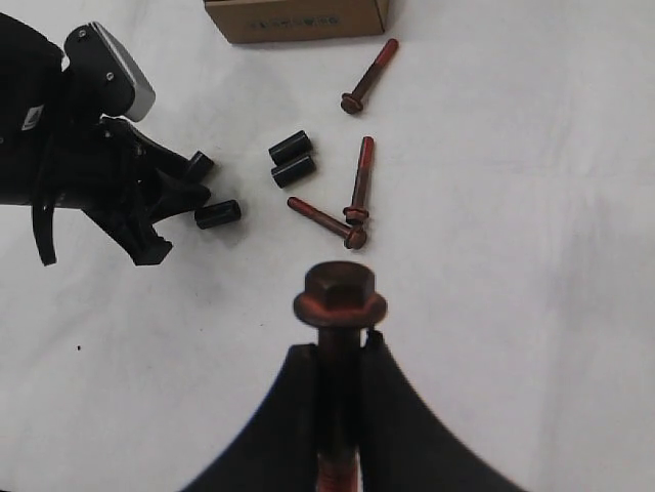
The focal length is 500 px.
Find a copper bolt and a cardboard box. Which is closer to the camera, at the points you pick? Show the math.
Copper bolt: pixel (355, 214), depth ≈ 38.2 cm
Cardboard box: pixel (247, 21), depth ≈ 44.6 cm
Compare the depths: 38.2 < 44.6
Closer: copper bolt
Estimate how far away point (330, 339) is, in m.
0.102
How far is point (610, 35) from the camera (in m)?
0.399
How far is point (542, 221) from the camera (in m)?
0.364
